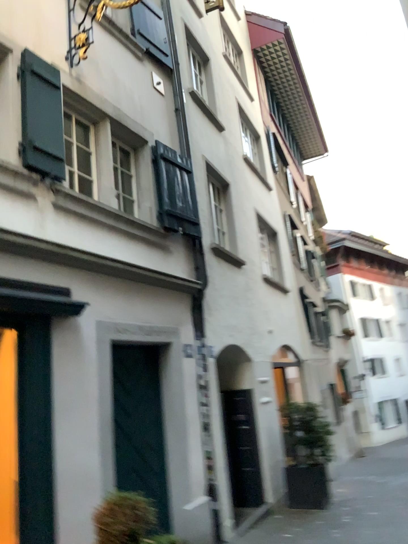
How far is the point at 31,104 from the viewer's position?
13.0ft

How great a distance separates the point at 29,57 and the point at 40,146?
87 cm

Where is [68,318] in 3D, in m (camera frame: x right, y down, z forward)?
(-1.14, 0.44, 3.85)

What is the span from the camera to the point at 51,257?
3.83 meters

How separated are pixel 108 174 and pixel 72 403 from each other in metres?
2.48

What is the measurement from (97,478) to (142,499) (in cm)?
64

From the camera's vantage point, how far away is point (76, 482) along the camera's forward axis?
360cm

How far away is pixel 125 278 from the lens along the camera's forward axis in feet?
15.3

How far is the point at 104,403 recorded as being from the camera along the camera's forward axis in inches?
160

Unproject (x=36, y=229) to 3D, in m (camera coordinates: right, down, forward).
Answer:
(-1.37, -0.30, 3.74)

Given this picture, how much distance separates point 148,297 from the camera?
496cm

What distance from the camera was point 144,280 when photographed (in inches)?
195

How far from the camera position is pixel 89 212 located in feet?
14.4

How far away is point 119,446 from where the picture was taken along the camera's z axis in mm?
4016

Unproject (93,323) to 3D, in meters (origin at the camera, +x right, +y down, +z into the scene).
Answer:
(-0.99, 0.51, 4.12)
